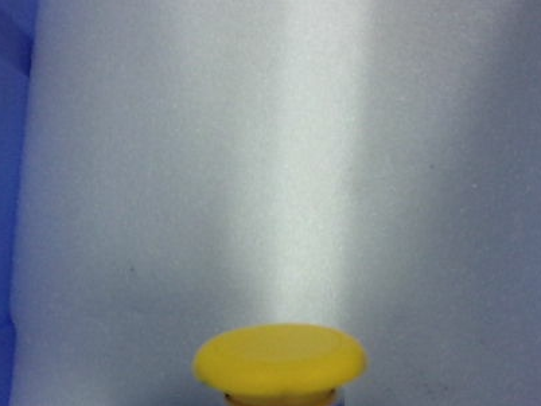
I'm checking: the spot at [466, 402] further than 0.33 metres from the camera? no
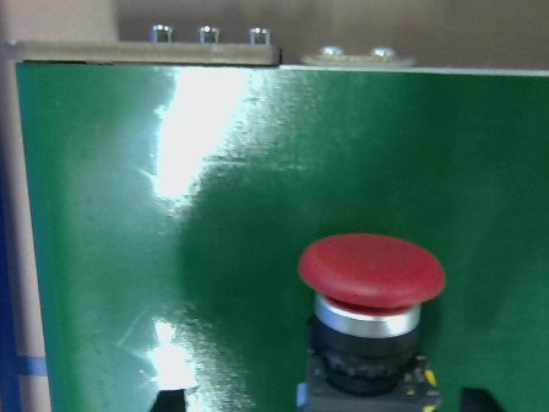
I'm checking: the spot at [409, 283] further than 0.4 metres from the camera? no
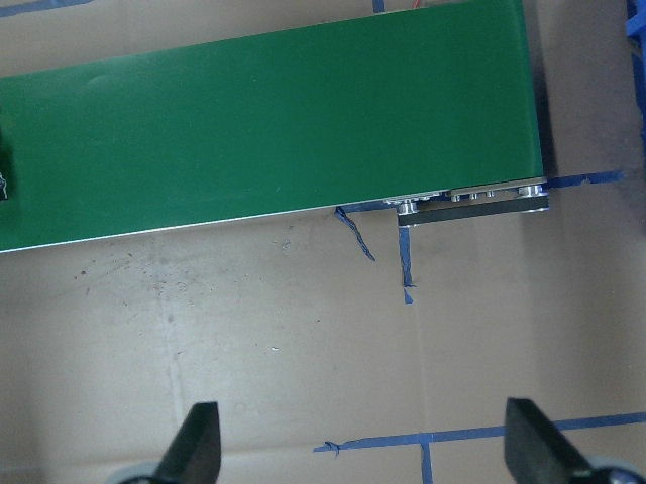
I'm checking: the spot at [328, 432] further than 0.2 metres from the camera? yes
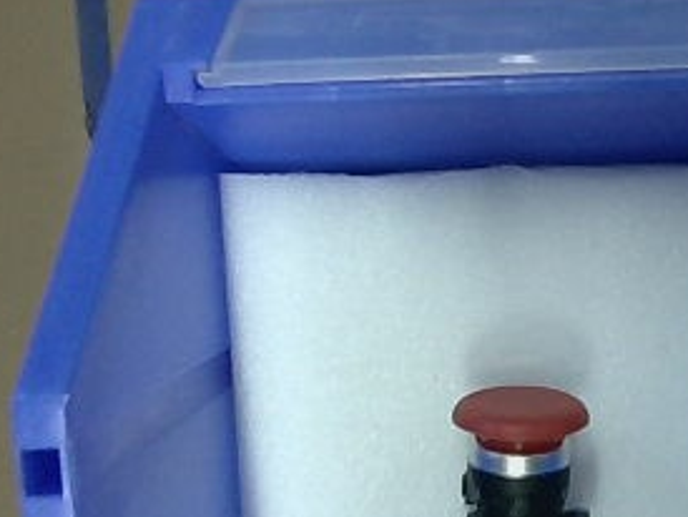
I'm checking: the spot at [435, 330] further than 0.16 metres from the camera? yes
